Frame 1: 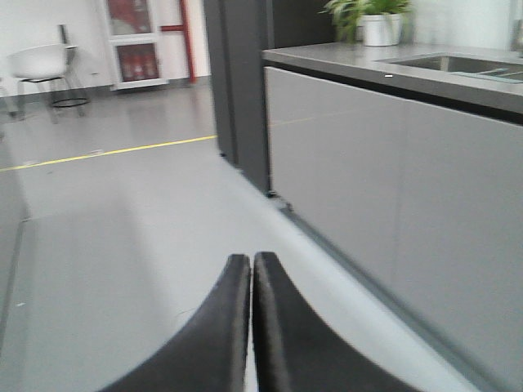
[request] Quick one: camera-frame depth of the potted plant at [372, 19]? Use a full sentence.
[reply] The image puts the potted plant at [372, 19] at a depth of 1.76 metres.
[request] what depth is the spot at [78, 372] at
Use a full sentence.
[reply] The distance between the lens and the spot at [78, 372] is 1.23 metres.
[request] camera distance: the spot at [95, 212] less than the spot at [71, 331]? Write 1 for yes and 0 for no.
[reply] 0
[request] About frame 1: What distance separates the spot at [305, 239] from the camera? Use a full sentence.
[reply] By my estimate, the spot at [305, 239] is 1.87 metres from the camera.
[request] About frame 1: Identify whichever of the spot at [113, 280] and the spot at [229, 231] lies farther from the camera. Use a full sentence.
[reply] When the spot at [113, 280] and the spot at [229, 231] are compared by camera distance, the farther is the spot at [229, 231].
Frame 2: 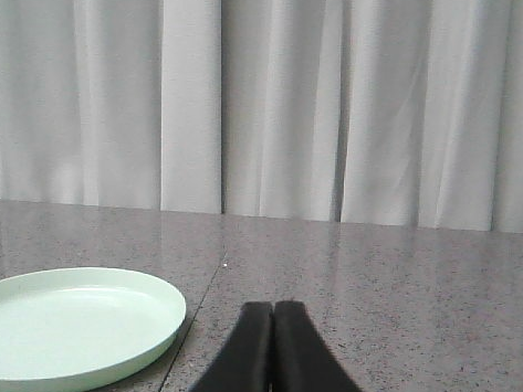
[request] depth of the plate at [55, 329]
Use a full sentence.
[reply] From the lens, the plate at [55, 329] is about 0.44 metres away.
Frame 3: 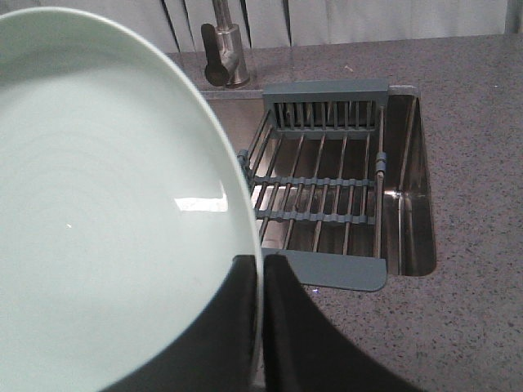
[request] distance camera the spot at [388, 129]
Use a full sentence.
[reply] The z-distance from the camera to the spot at [388, 129] is 0.63 metres.
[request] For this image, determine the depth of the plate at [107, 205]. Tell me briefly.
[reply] The plate at [107, 205] is at a depth of 0.16 metres.
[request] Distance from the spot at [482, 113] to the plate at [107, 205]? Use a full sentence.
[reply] The distance from the plate at [107, 205] to the spot at [482, 113] is 0.50 metres.
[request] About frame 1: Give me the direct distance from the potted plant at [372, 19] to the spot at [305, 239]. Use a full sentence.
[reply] A straight line from the potted plant at [372, 19] to the spot at [305, 239] would be 1.01 metres long.
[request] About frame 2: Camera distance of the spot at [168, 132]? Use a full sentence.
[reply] The distance from the camera to the spot at [168, 132] is 0.77 metres.
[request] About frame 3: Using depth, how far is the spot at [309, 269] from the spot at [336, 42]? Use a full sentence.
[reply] Measured point to point, the spot at [309, 269] and the spot at [336, 42] are 0.53 metres apart.
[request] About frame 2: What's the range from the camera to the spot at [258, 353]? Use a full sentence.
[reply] Seen from the camera, the spot at [258, 353] lies at a depth of 0.09 metres.
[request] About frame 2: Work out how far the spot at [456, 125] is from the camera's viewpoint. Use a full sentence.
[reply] Measured from the camera, the spot at [456, 125] is 0.74 metres away.
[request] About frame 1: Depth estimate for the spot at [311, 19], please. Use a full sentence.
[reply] The distance between the lens and the spot at [311, 19] is 2.02 metres.
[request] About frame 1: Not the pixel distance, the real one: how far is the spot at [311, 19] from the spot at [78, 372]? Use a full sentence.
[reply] Between the spot at [311, 19] and the spot at [78, 372], the distance is 1.79 metres.
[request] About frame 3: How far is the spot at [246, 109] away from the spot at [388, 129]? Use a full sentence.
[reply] In the real scene, the spot at [246, 109] and the spot at [388, 129] are separated by 0.23 metres, point to point.
